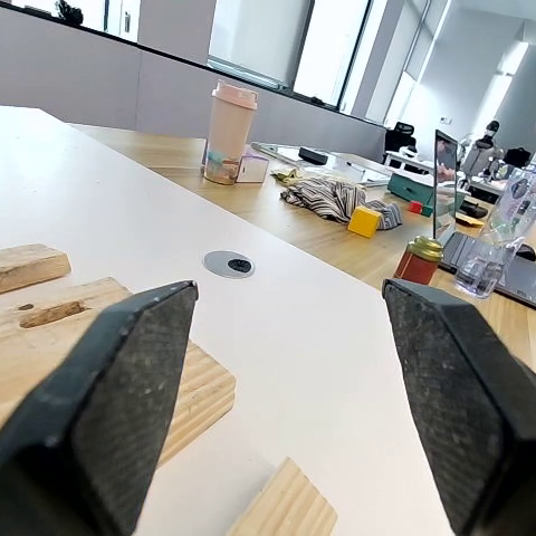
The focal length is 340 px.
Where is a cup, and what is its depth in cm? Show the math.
Pixel: (235, 106)
Edge pixels: (212, 181), (238, 87)
Size in the image = √((238 - 212)² + (181 - 87)²) = 98 px
Physical size ≈ 18.4 cm
Depth = focal length · physical size / size in the image = 340 · 18.4 / 98 = 63.8 cm
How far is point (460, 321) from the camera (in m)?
0.068
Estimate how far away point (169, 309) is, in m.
0.084
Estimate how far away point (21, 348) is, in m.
0.184
